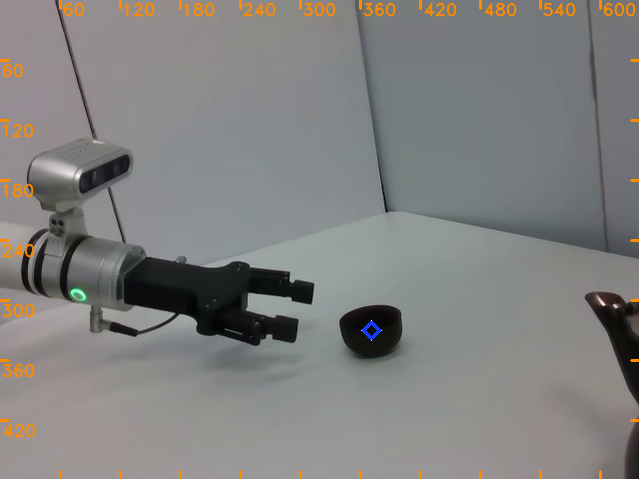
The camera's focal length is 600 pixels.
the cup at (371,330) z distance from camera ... 0.467 m
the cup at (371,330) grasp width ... 0.049 m
